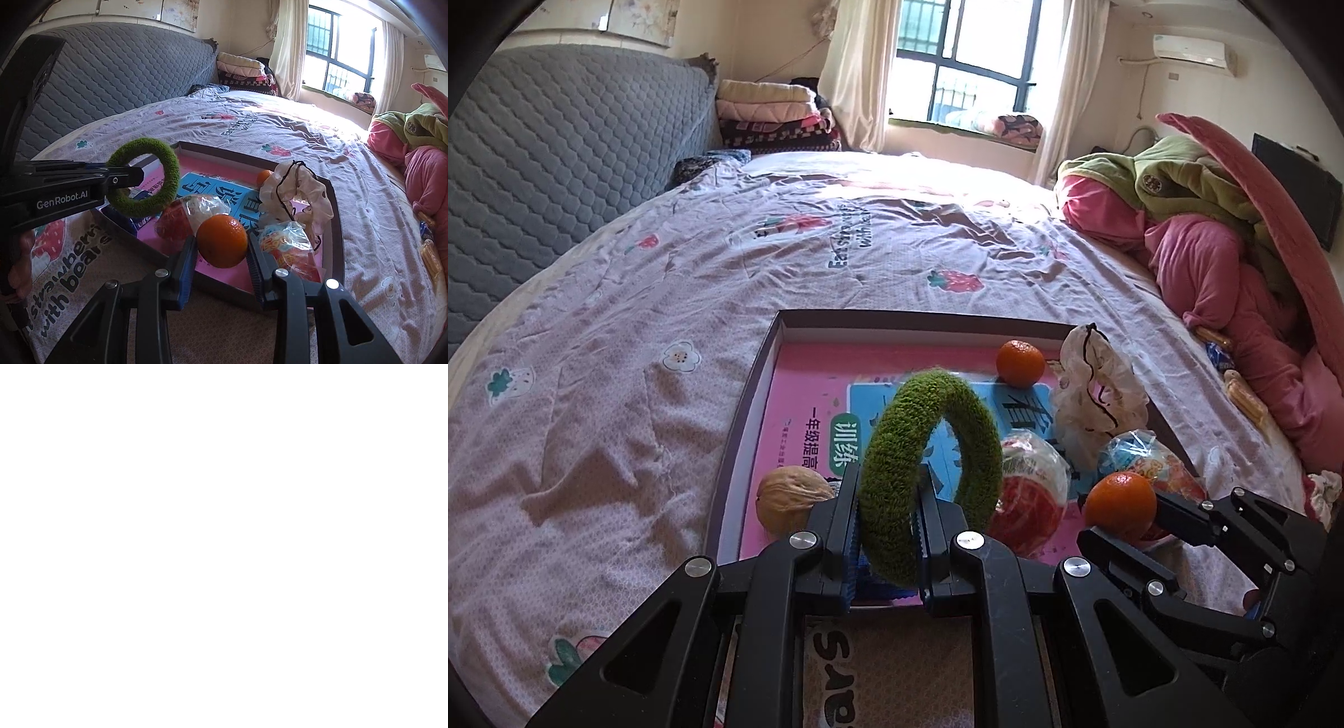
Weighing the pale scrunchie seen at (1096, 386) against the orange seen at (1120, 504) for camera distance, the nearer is the orange.
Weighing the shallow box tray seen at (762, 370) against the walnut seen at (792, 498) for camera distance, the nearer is the walnut.
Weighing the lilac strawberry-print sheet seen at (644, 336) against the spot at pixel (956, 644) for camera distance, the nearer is the spot at pixel (956, 644).
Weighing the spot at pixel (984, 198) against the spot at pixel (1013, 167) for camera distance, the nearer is the spot at pixel (984, 198).
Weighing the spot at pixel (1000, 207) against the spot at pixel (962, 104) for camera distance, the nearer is the spot at pixel (1000, 207).
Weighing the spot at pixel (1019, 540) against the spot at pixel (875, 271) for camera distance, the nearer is the spot at pixel (1019, 540).
